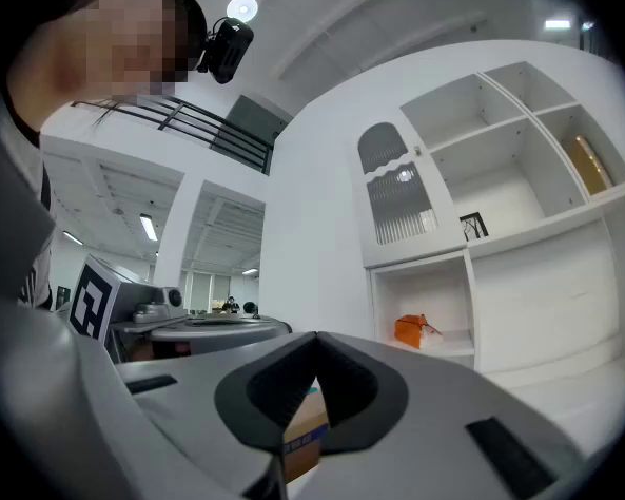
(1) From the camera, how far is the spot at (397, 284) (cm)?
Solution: About 56.6 centimeters
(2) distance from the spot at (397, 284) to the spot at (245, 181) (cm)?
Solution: About 198.0 centimeters
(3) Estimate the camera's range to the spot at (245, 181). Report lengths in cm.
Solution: About 182.2 centimeters
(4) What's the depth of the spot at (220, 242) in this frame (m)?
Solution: About 3.292 meters
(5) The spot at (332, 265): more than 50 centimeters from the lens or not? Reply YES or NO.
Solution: YES
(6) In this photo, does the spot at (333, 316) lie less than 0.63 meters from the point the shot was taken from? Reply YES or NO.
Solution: NO
